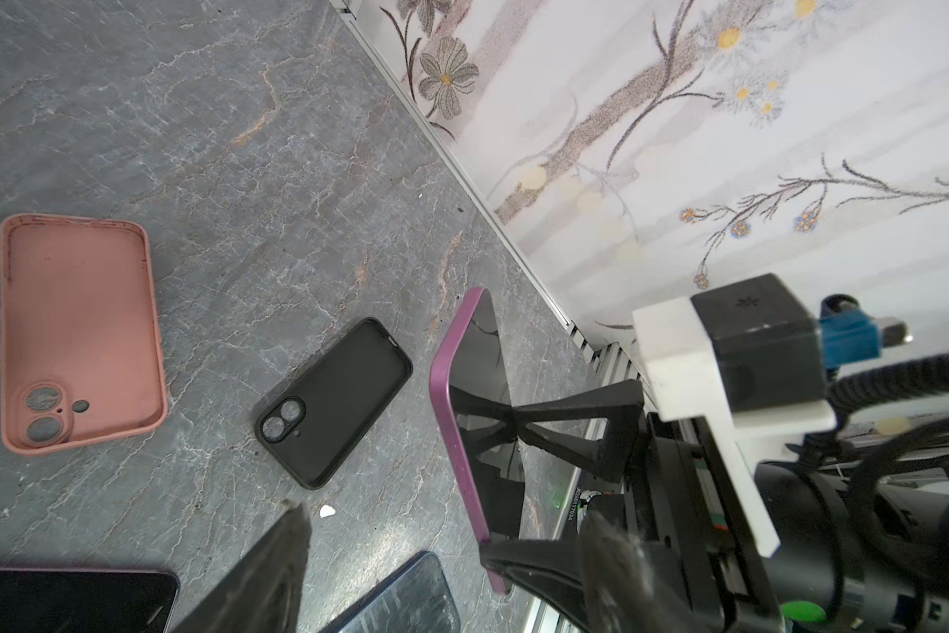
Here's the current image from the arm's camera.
the salmon-pink case at (77,330) left-right relation to gripper = left
the black case at (334,403) lateral side relative to the gripper = left
gripper advance needed to reach the salmon-pink case at (77,330) = 15.3cm
